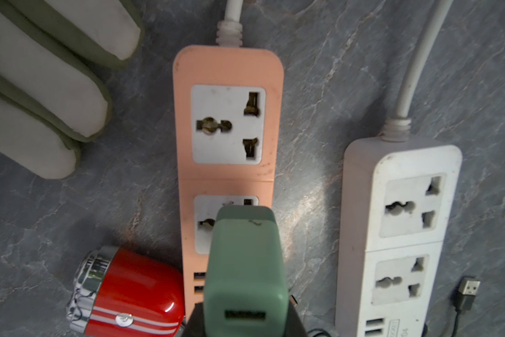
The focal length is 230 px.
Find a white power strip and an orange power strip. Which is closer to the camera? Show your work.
White power strip: pixel (400, 237), depth: about 13.4 cm
Orange power strip: pixel (227, 69), depth: about 9.5 cm
Comparison: 9.5 < 13.4
Closer: orange power strip
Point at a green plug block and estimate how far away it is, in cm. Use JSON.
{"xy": [243, 259], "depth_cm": 7.5}
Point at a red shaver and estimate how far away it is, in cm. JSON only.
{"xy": [133, 298], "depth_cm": 13.8}
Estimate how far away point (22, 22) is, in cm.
10.4
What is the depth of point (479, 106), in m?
0.142
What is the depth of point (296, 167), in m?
0.146
